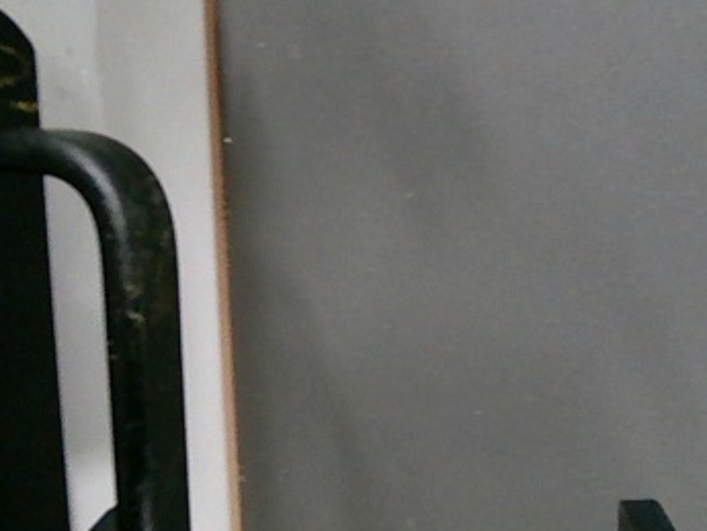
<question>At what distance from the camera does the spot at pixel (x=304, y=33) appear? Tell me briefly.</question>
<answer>About 280 mm.</answer>
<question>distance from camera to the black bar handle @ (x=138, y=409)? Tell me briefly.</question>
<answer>125 mm, roughly.</answer>
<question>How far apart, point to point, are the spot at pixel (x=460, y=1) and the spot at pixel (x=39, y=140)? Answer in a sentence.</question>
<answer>I'd say 170 mm.</answer>
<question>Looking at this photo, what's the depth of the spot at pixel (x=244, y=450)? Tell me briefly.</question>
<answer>313 mm.</answer>
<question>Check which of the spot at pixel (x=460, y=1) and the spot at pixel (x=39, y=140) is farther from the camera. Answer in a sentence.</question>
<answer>The spot at pixel (x=460, y=1) is further away.</answer>
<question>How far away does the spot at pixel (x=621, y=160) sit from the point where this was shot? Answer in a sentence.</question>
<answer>That's 255 mm.</answer>
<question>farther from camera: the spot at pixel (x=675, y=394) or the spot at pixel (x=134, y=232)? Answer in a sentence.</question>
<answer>The spot at pixel (x=675, y=394) sits farther back.</answer>
